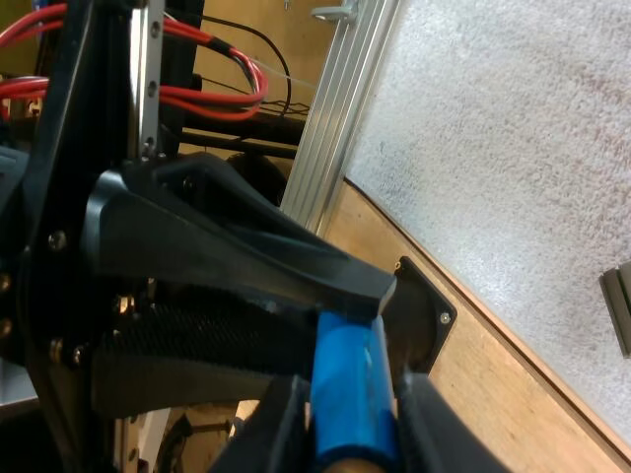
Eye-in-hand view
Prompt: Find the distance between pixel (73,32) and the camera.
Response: 15.3 cm

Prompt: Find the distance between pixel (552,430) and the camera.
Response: 35.4 cm

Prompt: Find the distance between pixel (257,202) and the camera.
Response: 17.8 cm

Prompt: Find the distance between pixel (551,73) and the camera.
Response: 37.0 cm

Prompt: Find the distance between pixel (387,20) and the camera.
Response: 52.4 cm

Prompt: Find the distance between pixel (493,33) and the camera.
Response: 41.6 cm

